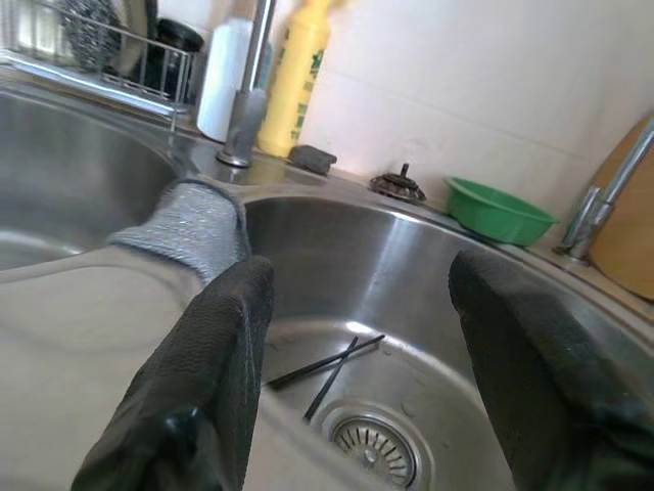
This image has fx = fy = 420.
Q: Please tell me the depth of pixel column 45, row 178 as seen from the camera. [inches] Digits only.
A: 18.0
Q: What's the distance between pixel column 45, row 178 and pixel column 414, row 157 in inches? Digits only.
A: 17.7
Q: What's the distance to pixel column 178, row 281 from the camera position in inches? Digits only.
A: 8.5
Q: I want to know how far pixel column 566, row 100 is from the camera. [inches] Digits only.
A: 21.7
